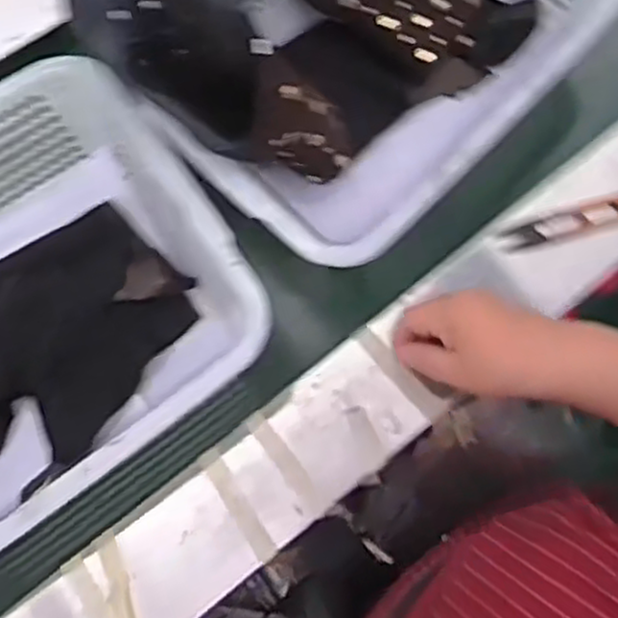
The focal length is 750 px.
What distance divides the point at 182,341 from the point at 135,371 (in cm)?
4.6

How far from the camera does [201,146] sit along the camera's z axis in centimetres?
55.4

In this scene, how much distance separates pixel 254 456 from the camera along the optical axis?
1.915ft

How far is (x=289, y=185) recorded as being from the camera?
652mm

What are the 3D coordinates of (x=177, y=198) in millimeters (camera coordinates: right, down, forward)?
(-99, -86, 566)

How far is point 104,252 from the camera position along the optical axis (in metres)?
0.64

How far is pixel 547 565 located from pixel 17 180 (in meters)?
0.53

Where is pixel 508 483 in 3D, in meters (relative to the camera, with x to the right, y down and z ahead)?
(0.197, 0.165, 0.761)

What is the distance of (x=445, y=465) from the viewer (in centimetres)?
66.9

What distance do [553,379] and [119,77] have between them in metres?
0.38

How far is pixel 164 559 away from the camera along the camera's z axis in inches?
22.86

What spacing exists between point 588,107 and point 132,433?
1.735ft

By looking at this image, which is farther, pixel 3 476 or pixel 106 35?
pixel 3 476

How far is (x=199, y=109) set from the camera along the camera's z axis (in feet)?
1.88

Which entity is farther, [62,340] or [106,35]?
[62,340]

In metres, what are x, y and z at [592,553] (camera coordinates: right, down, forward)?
(0.107, 0.089, 0.294)

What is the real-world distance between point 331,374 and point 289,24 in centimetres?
31.5

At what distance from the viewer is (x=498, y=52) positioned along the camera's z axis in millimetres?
678

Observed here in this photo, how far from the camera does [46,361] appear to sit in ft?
2.07

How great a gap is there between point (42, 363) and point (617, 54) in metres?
0.58
